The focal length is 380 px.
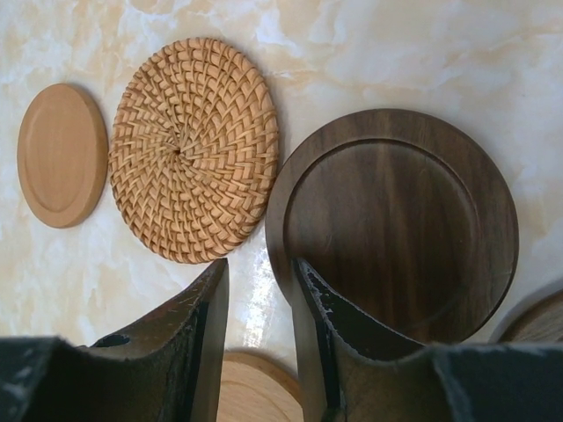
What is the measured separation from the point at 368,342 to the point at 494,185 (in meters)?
0.076

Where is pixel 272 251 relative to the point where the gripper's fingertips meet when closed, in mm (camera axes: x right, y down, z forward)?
(4, -4, 10)

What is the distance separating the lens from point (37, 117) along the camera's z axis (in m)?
0.241

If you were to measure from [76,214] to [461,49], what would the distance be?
8.50 inches

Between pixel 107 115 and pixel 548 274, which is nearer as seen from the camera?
pixel 548 274

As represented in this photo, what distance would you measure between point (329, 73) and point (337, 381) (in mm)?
119

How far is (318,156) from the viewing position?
147 mm

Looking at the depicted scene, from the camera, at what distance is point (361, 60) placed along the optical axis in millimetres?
144

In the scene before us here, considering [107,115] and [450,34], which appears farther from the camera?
[107,115]

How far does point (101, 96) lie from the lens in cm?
22.0

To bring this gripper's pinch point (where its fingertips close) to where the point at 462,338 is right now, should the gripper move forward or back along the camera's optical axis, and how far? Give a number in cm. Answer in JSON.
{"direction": "back", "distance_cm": 2.4}

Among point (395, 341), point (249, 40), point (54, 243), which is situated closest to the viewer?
point (395, 341)

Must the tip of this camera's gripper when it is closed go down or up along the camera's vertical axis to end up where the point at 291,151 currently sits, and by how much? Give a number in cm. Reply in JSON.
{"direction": "up", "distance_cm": 4.6}

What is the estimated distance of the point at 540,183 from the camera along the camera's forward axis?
0.387ft

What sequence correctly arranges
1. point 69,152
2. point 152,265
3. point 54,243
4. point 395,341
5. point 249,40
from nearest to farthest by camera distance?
1. point 395,341
2. point 249,40
3. point 152,265
4. point 69,152
5. point 54,243

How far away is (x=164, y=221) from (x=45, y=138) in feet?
0.387

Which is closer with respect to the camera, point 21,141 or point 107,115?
point 107,115

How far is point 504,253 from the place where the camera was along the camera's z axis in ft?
0.389

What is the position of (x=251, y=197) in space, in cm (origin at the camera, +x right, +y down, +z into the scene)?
(-1.3, -0.6, 16.4)

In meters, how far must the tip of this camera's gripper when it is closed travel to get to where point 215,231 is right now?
0.036

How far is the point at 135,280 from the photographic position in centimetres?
21.0

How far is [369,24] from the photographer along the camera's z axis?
142 mm

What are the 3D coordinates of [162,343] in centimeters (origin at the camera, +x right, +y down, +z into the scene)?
(-2.2, 2.4, 6.9)

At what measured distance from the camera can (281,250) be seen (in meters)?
0.156

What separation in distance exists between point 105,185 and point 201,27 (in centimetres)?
10.6

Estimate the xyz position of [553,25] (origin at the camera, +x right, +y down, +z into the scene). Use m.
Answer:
(0.081, -0.055, 0.115)

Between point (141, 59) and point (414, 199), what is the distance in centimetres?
16.1
